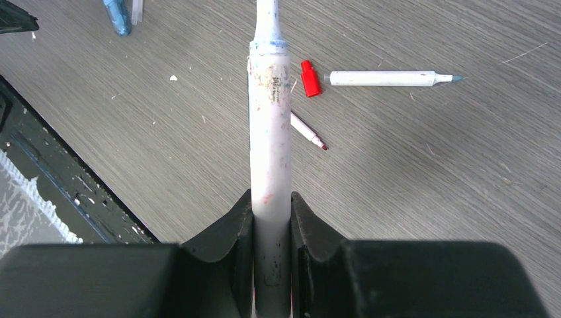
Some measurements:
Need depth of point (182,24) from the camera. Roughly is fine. around 0.33 meters
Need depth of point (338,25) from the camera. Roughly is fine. around 0.26 meters
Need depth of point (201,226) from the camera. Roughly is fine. around 0.35 meters
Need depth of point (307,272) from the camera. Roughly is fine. around 0.08 meters
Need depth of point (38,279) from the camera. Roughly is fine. around 0.03 meters
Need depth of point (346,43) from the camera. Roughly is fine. around 0.26 meters
